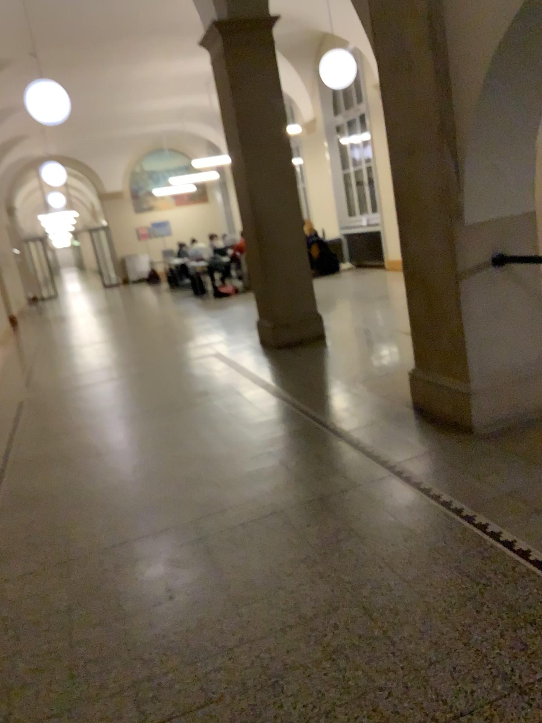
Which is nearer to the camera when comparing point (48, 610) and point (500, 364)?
point (48, 610)

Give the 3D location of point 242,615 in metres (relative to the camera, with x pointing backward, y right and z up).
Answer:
(-2.19, -0.10, -0.95)

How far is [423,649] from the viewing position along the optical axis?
1.87 meters

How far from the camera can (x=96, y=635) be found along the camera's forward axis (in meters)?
2.23

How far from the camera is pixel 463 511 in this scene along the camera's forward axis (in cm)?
260

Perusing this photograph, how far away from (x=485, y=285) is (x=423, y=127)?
92 centimetres

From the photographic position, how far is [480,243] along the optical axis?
3.28m

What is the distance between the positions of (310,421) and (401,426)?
66 centimetres

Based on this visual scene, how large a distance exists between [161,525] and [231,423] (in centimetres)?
140

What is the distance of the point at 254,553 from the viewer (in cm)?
259

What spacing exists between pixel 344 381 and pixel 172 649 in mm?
2968

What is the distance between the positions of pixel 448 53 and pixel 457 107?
25 cm

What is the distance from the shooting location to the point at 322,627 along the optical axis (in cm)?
206

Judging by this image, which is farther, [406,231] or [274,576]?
[406,231]

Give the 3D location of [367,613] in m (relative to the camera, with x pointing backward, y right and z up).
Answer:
(-2.08, 0.34, -0.89)

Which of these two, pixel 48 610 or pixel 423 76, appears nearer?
pixel 48 610

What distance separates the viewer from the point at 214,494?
3.26 metres

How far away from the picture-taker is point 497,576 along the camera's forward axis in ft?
7.04

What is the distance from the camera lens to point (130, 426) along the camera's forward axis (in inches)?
183

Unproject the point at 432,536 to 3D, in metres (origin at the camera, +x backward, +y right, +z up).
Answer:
(-2.46, 0.66, -0.74)

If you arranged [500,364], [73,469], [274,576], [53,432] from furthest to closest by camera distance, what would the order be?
[53,432] > [73,469] > [500,364] > [274,576]

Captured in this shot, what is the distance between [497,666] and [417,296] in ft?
7.07

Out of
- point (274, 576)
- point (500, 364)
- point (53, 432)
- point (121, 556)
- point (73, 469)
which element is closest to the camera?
point (274, 576)
